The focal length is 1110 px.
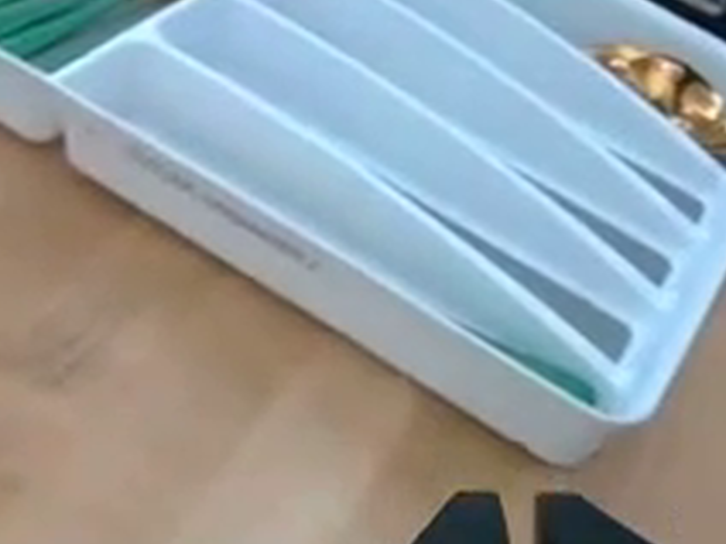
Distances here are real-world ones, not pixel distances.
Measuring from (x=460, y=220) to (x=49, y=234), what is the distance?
179 mm

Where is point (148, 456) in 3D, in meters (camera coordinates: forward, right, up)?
(0.388, -0.074, -0.065)

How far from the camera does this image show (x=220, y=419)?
40.7 cm

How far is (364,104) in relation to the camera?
513mm

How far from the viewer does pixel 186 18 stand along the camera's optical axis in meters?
0.508

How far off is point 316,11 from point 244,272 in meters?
0.173

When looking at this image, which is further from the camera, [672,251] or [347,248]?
[672,251]

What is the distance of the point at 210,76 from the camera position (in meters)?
0.476

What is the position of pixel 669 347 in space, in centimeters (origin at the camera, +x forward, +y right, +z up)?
(44.1, 12.4, -3.1)

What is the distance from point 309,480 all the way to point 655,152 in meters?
0.279

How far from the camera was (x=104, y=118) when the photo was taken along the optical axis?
0.436 m

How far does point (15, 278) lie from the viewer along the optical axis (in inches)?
16.90

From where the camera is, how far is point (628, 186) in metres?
0.534

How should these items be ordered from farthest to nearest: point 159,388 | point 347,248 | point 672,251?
1. point 672,251
2. point 347,248
3. point 159,388

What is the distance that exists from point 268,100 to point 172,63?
0.052 metres

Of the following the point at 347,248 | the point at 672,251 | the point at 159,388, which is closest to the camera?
the point at 159,388

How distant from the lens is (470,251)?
17.85 inches

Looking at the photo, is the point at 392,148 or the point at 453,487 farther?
the point at 392,148

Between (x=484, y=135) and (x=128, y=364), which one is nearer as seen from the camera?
(x=128, y=364)

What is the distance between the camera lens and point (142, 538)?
365mm

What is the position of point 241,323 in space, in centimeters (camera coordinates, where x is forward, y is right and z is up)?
(44.3, -4.7, -2.1)

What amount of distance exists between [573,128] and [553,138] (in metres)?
0.011

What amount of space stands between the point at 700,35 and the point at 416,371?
29.4cm
